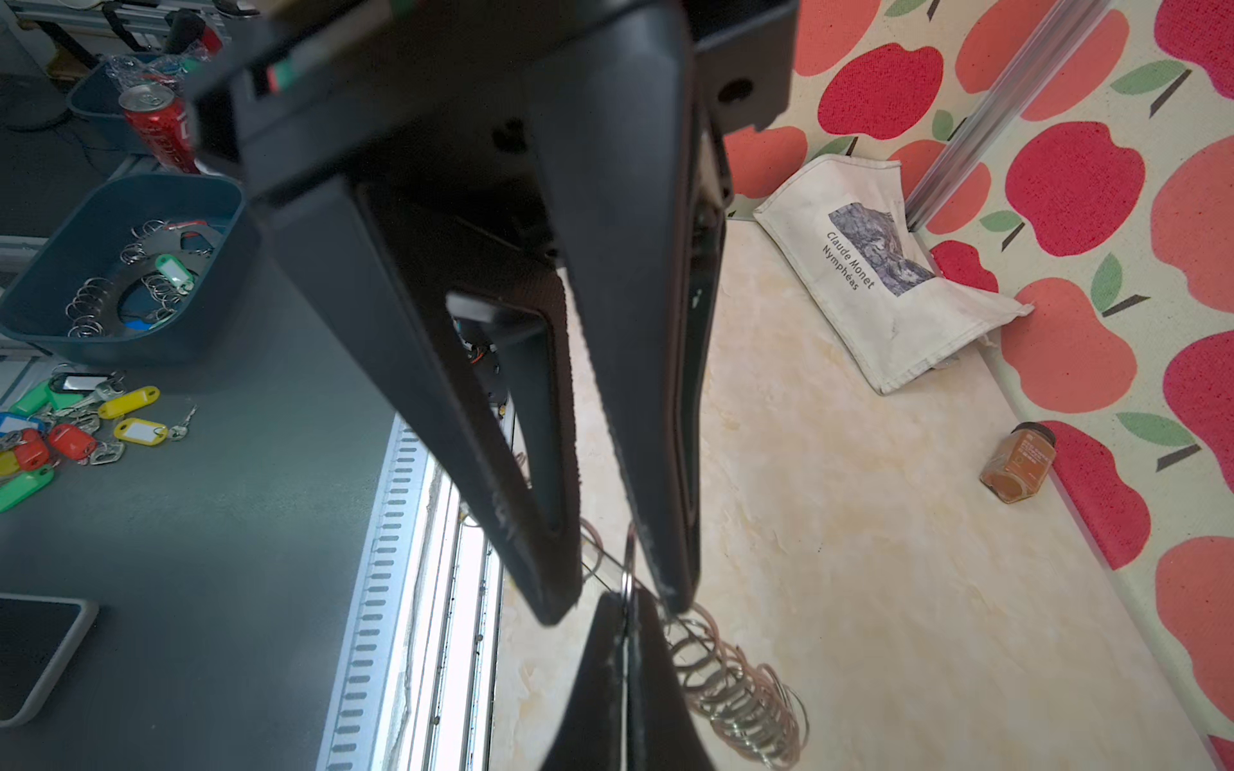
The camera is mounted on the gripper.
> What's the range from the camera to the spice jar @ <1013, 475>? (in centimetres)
52.2 cm.
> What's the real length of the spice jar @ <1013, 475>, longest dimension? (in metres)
Roughly 0.112 m at its longest.
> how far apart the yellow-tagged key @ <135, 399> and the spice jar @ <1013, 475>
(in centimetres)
About 99.7 cm apart.
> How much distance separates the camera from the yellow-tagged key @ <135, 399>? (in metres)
The depth is 0.460 m.
